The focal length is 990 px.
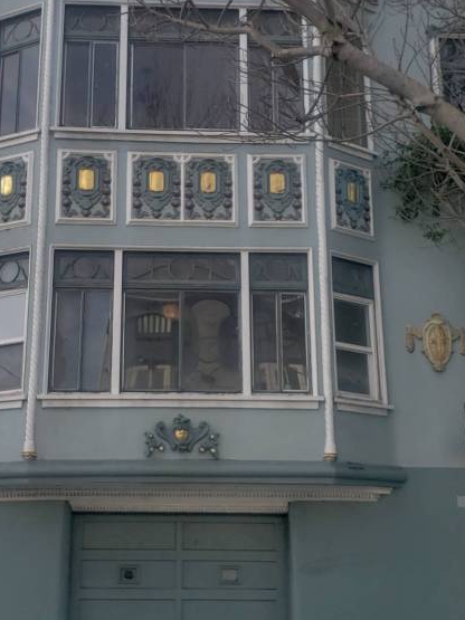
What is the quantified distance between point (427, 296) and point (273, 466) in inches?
121

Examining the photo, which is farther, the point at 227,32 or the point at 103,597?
the point at 103,597

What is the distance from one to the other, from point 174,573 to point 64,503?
1462 millimetres

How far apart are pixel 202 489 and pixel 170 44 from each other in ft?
17.6

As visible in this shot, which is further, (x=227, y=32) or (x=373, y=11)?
(x=373, y=11)

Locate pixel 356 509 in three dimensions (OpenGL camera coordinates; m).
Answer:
(1.38, -2.24, -11.15)

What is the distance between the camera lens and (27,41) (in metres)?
12.1

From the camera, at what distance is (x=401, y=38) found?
12.7 meters

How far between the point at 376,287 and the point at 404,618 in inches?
148

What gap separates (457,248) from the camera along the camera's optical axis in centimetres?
1223

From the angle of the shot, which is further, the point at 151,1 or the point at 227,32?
the point at 151,1

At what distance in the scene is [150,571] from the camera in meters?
10.9

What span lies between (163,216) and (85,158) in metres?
1.14

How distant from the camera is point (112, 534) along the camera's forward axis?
11.0 meters

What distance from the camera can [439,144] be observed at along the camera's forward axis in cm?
891

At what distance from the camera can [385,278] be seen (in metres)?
11.9

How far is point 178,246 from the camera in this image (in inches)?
443

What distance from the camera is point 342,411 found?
11.0m

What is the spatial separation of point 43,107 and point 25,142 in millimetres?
455

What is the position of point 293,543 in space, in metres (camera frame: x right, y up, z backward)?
(0.67, -2.56, -10.89)

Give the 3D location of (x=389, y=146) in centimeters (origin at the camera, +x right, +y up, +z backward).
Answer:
(192, 200, -1234)
